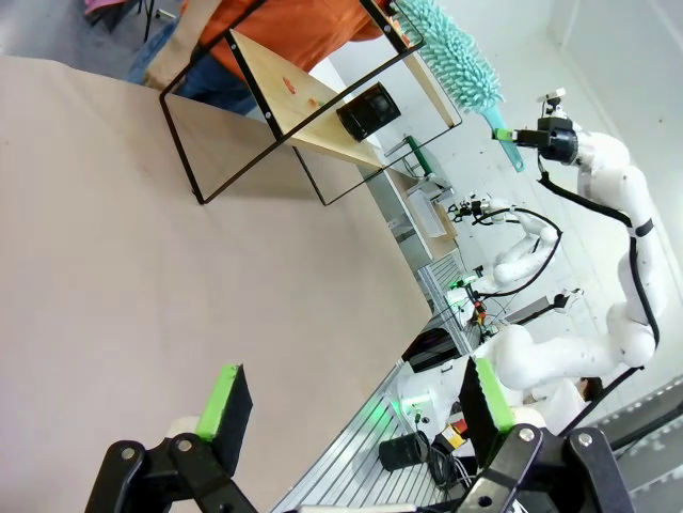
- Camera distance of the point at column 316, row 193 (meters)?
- 0.88 meters
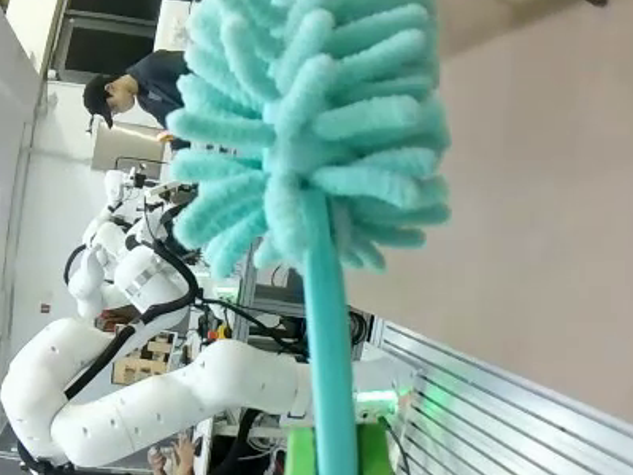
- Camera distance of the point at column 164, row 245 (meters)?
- 1.13 meters
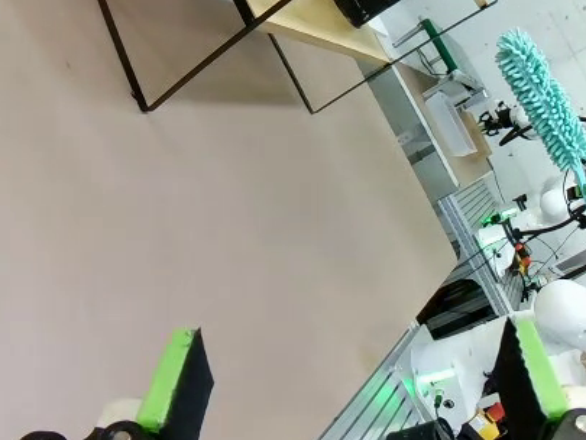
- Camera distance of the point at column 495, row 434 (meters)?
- 1.03 meters
